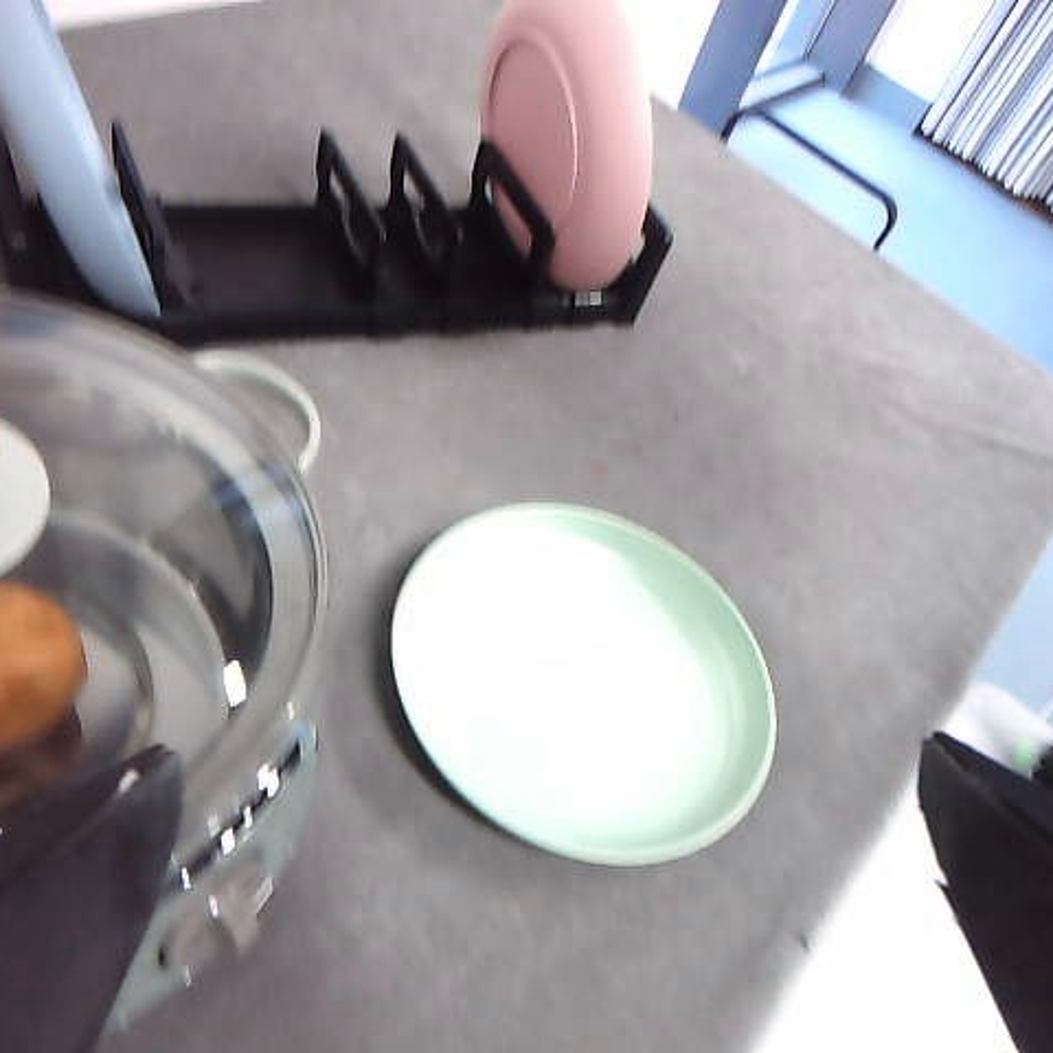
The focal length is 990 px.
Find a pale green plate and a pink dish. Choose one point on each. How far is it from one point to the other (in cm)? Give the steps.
Pale green plate: at (584, 681), depth ≈ 51.9 cm
Pink dish: at (564, 86), depth ≈ 58.1 cm
Offset in the image plane ≈ 33.7 cm
Depth offset = 58.1 - 51.9 = 6.2 cm
Total distance = √(offset in the image plane² + depth offset²) = √(33.7² + 6.2²) = 34.3 cm
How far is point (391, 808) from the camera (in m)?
0.443
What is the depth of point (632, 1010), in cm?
41.9
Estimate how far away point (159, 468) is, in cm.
39.9
